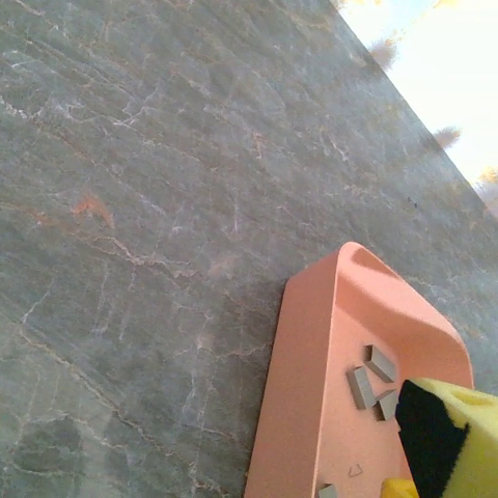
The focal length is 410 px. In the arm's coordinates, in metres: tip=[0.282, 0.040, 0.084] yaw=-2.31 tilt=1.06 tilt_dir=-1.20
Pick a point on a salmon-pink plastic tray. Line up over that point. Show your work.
Salmon-pink plastic tray: at (347, 303)
Spot straight below the gripper: (69, 417)
Error right in the picture ≈ 0.164 m
Error up in the picture ≈ 0.070 m
Picture right, in the arm's axes = (cos(yaw), sin(yaw)) = (cos(-2.31), sin(-2.31)) = (-0.674, -0.739)
Picture up, in the arm's axes = (-sin(yaw), cos(yaw)) = (0.739, -0.674)
Move = error right * picture right + error up * picture up = 0.164 * (-0.674, -0.739) + 0.070 * (0.739, -0.674) = (-0.059, -0.168) m
Goal = tip + move = (0.282, 0.040) + (-0.059, -0.168) = (0.223, -0.128) m
Length of the move = sqrt((-0.059)^2 + (-0.168)^2) = 0.178 m
Lined up before moving (within 0.02 m)? 0.178 >= 0.02, so no
